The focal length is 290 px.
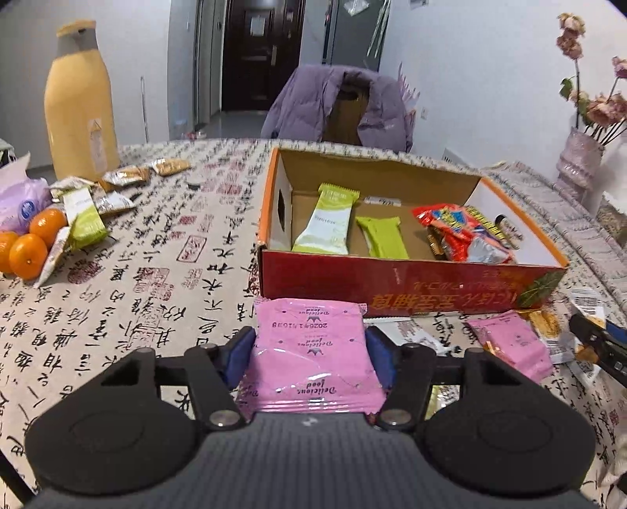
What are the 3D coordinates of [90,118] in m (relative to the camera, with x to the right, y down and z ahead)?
(-0.369, -0.239, 0.341)

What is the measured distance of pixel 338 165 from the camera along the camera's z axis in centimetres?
38.5

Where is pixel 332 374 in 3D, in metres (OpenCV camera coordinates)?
(0.009, 0.047, 0.116)

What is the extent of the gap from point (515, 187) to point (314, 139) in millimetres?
771

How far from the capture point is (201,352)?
0.094 metres

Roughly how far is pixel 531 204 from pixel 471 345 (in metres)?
0.528

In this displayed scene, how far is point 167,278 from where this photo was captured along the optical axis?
0.258 metres

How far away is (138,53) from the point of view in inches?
67.88

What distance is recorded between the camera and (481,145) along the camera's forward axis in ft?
3.763

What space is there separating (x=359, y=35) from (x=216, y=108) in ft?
8.380

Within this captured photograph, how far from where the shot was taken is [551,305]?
27.9 centimetres

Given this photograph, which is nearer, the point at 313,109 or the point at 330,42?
the point at 313,109

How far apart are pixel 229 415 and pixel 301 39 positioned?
191.05 inches

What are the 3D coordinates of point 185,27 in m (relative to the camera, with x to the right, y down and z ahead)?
(-1.253, -2.342, 2.021)

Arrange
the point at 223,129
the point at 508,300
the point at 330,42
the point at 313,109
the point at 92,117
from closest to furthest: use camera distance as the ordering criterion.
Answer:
the point at 508,300 < the point at 92,117 < the point at 313,109 < the point at 330,42 < the point at 223,129

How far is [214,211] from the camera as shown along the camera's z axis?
35.7cm

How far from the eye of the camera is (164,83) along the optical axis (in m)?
1.980

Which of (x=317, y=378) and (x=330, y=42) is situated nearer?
(x=317, y=378)

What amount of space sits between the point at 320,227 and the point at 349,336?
7.42 inches

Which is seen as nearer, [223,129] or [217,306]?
[217,306]

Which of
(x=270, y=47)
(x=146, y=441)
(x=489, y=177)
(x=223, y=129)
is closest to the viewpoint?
(x=146, y=441)

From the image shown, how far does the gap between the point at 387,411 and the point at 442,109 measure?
6.075ft

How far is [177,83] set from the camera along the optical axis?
2.243 meters
